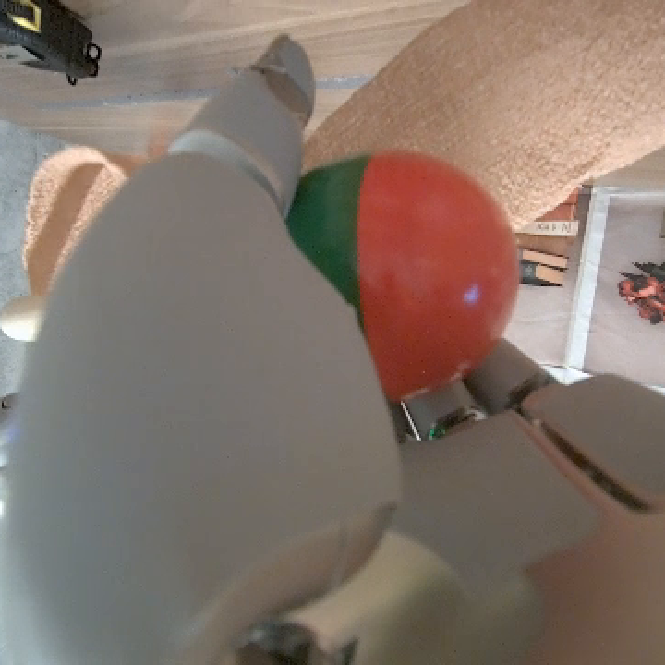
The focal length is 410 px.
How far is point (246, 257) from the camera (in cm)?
5.5
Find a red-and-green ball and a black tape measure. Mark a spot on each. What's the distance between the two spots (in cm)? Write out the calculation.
Red-and-green ball: at (398, 224), depth ≈ 8.8 cm
Black tape measure: at (28, 30), depth ≈ 25.8 cm
Gap across the image ≈ 25.7 cm
Depth gap = 25.8 - 8.8 = 17.0 cm
Straight-line distance = √(gap across the image² + depth gap²) = √(25.7² + 17.0²) = 30.8 cm
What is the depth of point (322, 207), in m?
0.09
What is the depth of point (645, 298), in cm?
43.7
